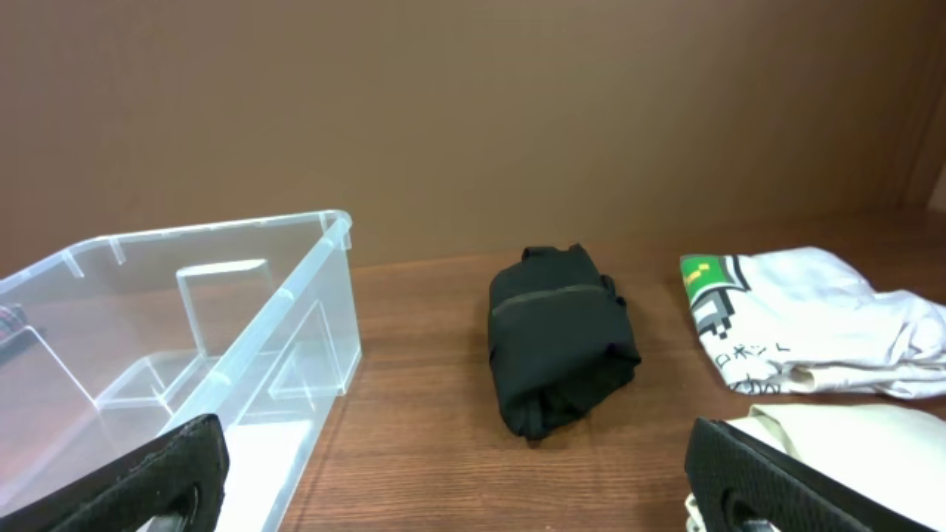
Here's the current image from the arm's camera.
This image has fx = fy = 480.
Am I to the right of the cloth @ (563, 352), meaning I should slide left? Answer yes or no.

no

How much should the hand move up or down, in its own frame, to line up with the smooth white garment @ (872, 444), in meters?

0.100 m down

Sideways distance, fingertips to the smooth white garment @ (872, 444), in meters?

0.191 m to the right

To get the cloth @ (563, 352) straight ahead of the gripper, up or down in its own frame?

down

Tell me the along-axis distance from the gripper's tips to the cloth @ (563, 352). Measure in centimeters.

19.6 cm

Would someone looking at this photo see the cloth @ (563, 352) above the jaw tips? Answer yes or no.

yes

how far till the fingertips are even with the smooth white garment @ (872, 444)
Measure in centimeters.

9.9 cm

